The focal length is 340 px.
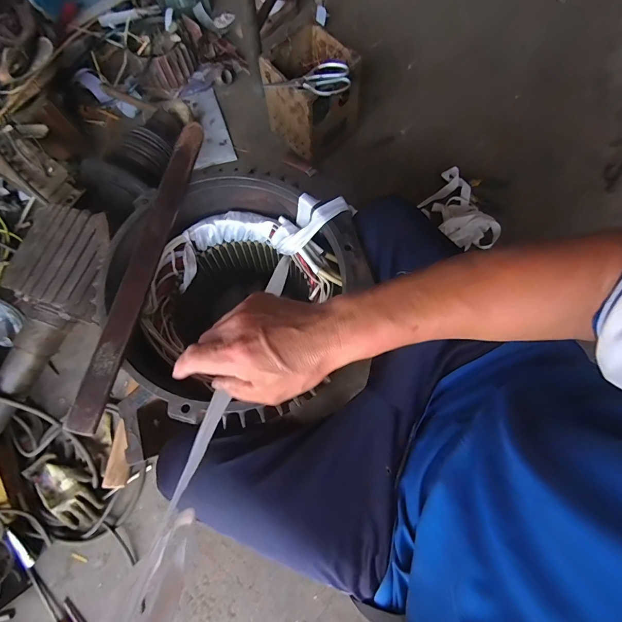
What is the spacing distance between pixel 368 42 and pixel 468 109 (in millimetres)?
493

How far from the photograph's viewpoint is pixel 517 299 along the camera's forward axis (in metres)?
0.272

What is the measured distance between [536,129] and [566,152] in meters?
0.114

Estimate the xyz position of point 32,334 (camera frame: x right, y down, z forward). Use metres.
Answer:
(-0.611, 0.051, 0.751)

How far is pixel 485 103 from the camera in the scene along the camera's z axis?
42.45 inches

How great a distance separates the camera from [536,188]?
1.085 m

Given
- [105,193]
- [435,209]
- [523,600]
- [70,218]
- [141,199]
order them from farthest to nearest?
[435,209]
[105,193]
[70,218]
[141,199]
[523,600]

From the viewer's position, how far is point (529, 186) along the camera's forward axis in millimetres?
1093

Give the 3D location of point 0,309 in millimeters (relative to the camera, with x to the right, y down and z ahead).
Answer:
(-766, -4, 844)

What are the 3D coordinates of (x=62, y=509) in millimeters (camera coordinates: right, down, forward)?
(-555, 444, 765)

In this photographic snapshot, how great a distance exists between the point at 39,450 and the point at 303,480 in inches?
28.22

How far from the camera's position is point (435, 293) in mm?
278

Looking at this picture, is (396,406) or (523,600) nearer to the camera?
(523,600)

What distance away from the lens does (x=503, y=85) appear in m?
1.042

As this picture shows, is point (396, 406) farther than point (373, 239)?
No

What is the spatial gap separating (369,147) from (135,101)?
2.316 ft

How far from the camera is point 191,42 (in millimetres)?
1078

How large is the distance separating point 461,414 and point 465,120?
1.087 meters

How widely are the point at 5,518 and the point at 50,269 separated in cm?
53.9

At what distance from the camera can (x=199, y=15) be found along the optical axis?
116.7cm

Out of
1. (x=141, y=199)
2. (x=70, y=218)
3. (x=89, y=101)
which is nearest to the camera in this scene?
(x=141, y=199)

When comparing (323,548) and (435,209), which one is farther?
(435,209)

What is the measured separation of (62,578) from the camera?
75.1 centimetres
